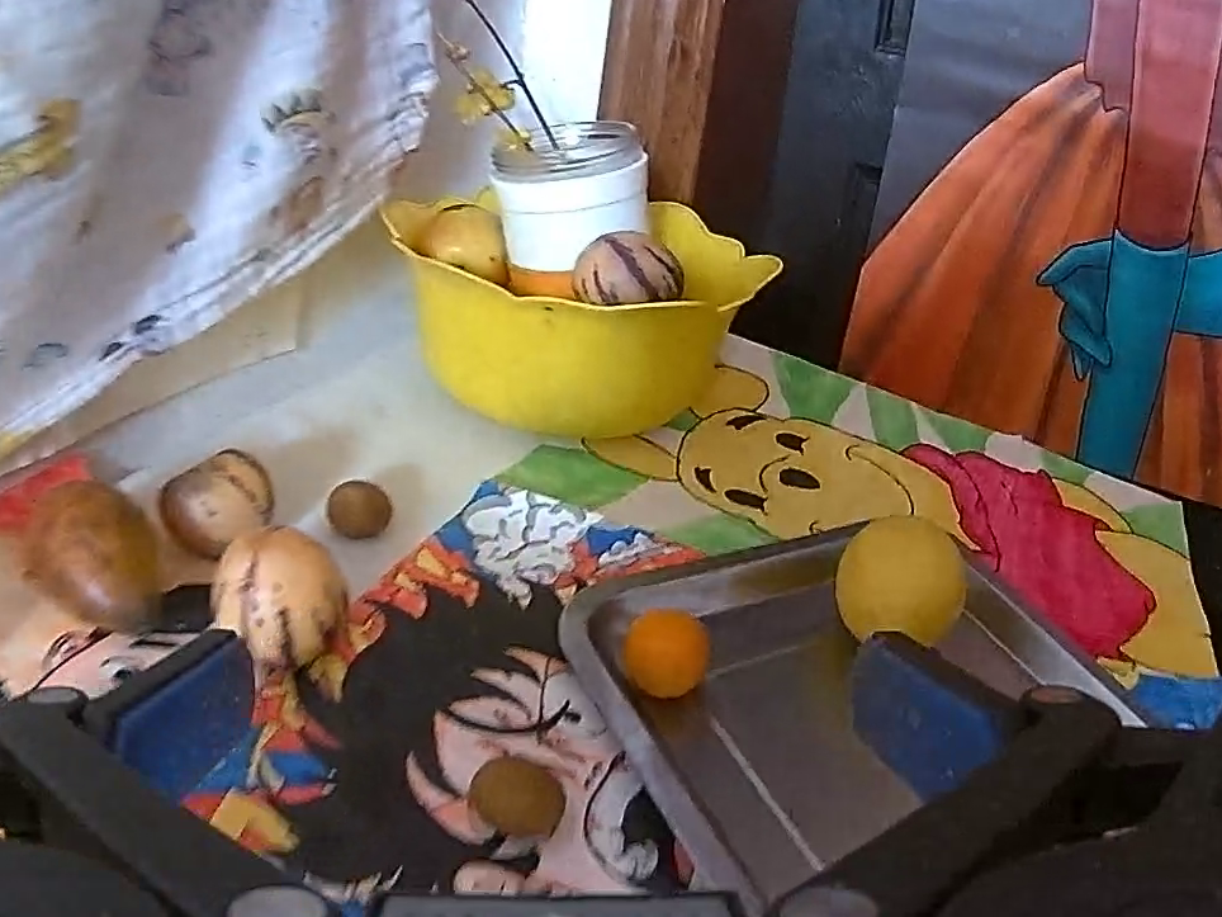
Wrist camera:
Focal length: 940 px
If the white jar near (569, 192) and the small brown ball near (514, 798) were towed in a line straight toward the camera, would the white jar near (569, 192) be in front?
no
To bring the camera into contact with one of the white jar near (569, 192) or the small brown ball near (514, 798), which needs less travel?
the small brown ball
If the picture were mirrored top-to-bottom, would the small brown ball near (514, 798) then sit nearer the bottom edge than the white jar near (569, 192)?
no
